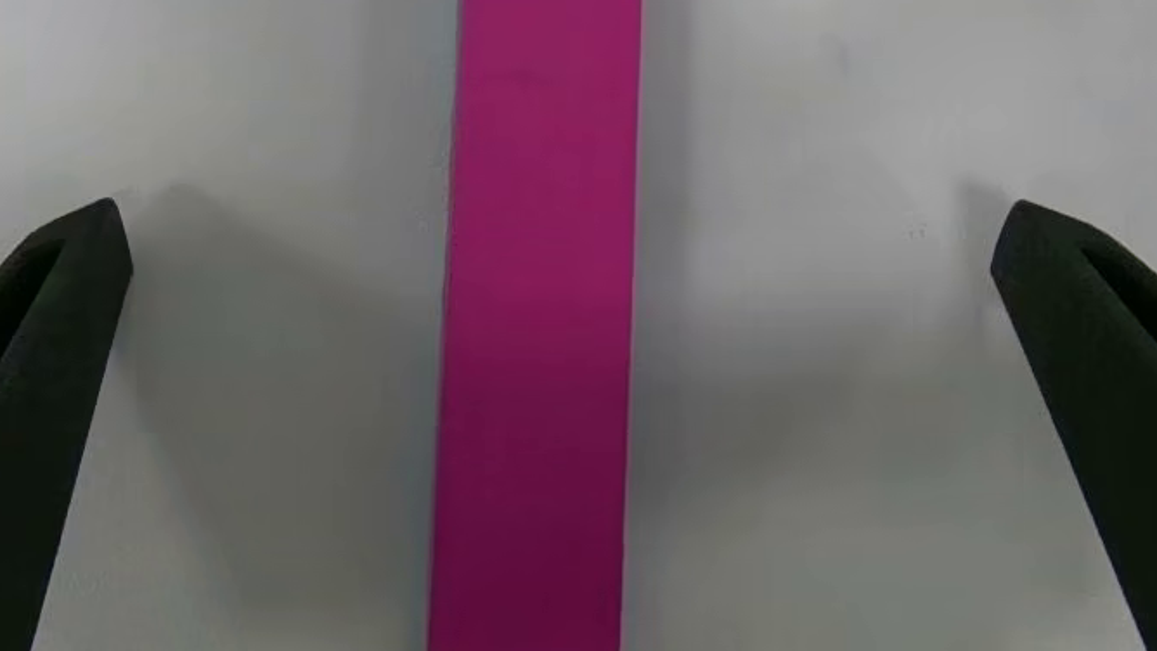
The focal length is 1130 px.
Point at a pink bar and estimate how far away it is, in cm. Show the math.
Location: (534, 378)
Edges: (445, 285), (630, 293)
Size in the image = sqrt((630 - 445)^2 + (293 - 285)^2) = 185 px
True size: about 2.0 cm
Depth = focal length * true size / size in the image = 1130 * 2.0 / 185 = 12.2 cm
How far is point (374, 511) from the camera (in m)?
0.131
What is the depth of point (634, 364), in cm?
13.5
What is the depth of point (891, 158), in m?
0.139
